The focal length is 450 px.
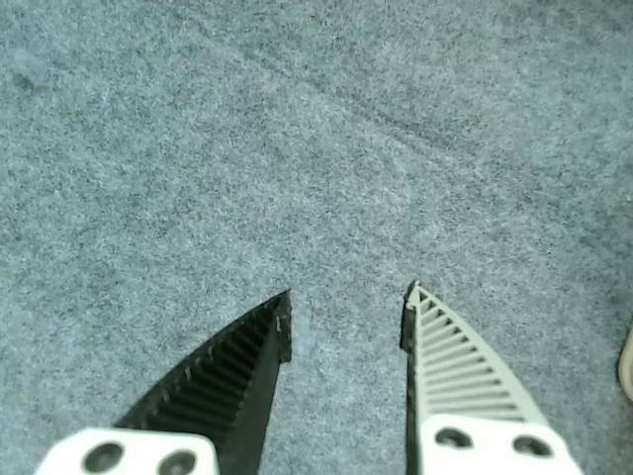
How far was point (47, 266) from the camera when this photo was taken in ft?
0.71

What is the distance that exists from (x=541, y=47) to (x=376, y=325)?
0.471ft

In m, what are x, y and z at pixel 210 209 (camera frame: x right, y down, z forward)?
(-0.050, -0.013, 0.211)

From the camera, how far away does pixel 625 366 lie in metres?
0.20

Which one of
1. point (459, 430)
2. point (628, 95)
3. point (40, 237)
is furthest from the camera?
point (40, 237)

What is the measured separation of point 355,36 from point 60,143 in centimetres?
14.9

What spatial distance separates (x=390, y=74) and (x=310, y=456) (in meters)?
0.18

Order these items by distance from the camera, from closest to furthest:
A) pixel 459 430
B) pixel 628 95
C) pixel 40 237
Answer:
pixel 459 430 → pixel 628 95 → pixel 40 237

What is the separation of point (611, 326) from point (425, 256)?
0.09 metres

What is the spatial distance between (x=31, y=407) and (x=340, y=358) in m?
0.15

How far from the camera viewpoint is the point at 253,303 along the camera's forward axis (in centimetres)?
21.0

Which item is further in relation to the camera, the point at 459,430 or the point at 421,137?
the point at 421,137

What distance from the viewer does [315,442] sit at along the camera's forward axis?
0.683 ft

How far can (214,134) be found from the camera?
21.1cm

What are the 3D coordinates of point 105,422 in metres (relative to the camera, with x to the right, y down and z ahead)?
(-0.101, 0.089, 0.216)

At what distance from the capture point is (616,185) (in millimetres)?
196

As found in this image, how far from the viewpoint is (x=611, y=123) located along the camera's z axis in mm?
196

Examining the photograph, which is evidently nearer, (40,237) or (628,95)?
(628,95)

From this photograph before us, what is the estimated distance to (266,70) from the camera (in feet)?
0.68

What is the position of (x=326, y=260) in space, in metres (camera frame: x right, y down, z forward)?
(0.005, 0.011, 0.207)

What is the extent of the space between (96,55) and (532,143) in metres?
0.21

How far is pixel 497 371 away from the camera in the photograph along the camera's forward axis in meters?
0.09

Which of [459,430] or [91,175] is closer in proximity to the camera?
[459,430]
